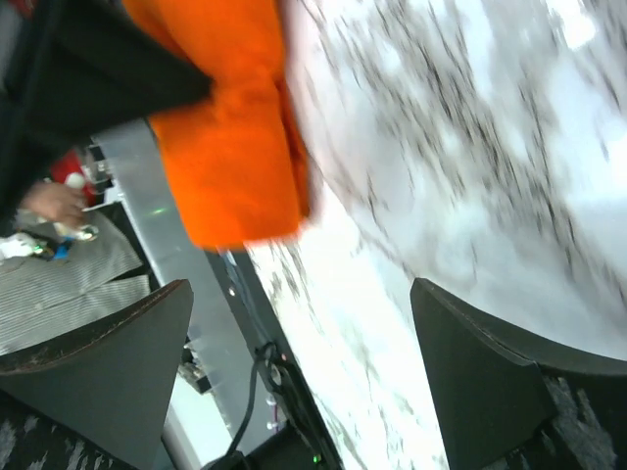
**does the tool need to go right to center on the orange cloth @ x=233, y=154
Return JSON.**
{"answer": false}

**How much more must the gripper move forward for its fingers to be level with the orange cloth in centimetres? Return JSON.**
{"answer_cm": 8.4}

